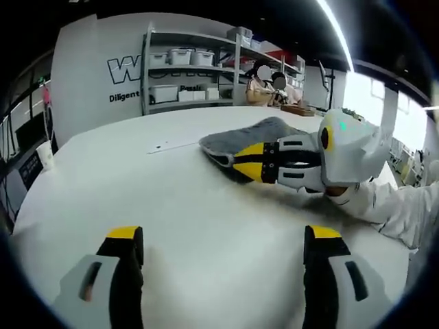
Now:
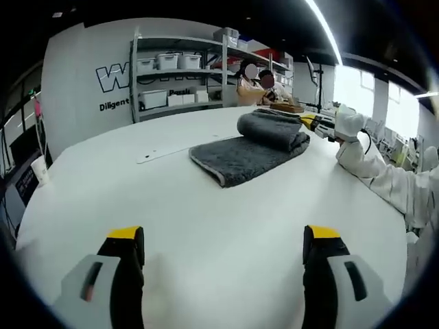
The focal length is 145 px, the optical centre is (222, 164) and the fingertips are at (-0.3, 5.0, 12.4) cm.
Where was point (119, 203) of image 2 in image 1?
[124, 193]
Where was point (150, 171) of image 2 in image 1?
[160, 162]
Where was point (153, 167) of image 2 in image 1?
[164, 158]
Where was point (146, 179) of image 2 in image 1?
[155, 170]
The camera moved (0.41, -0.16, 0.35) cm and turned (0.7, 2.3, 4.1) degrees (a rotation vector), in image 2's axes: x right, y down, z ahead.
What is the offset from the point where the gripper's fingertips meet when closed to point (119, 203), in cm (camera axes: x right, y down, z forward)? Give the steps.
Same point in image 1: (124, 193)
Lens distortion: too large to triangulate
Depth ≈ 18.8 cm
Right of the camera ≈ -17.0 cm
Down from the camera ≈ 6.4 cm
Offset = (right, down, depth) - fingertips = (-17.0, 6.4, 18.8) - (-0.3, 5.0, 12.4) = (-16.7, 1.4, 6.4) cm
Between the fingers? no
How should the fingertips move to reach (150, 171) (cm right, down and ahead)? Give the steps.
Same point in image 1: (160, 162)
Lens distortion: small
Without the rotation = (160, 162) rotated by (-0.7, -2.3, -4.1) degrees = (153, 168)
Disparity in x = 153 - 150 = 3 px, too small to triangulate
Depth ≈ 27.9 cm
Right of the camera ≈ -15.1 cm
Down from the camera ≈ 1.4 cm
Offset = (right, down, depth) - fingertips = (-15.1, 1.4, 27.9) - (-0.3, 5.0, 12.4) = (-14.8, -3.6, 15.5) cm
Between the fingers? no
